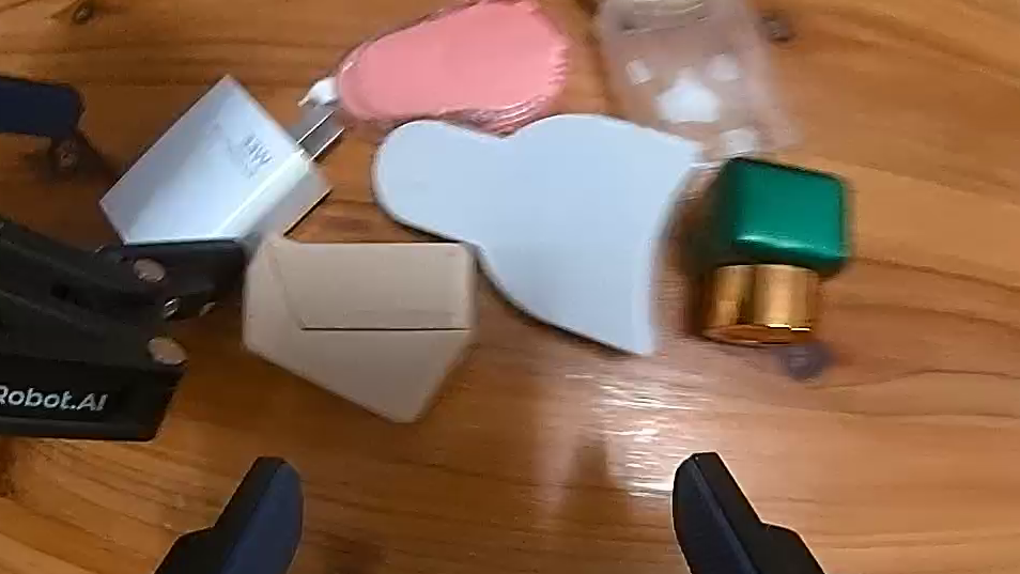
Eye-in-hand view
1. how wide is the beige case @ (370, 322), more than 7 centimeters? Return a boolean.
False
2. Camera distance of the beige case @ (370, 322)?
15.7 centimeters
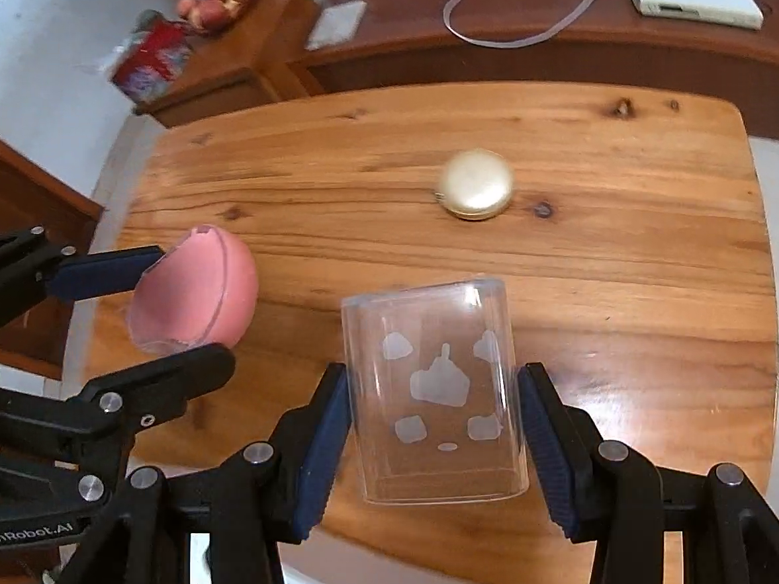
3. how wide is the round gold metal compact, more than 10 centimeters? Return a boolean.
False
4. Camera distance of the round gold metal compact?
26.3 centimeters
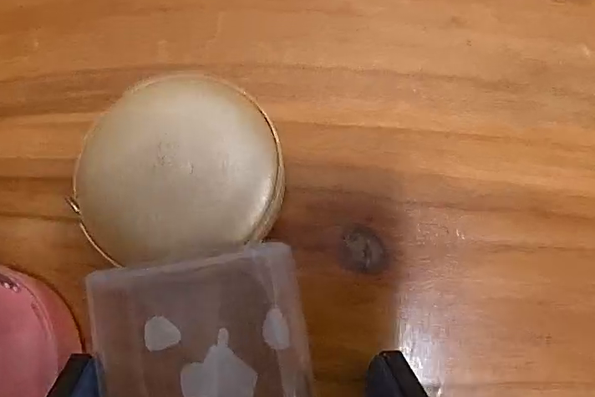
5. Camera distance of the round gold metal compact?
11.6 centimeters
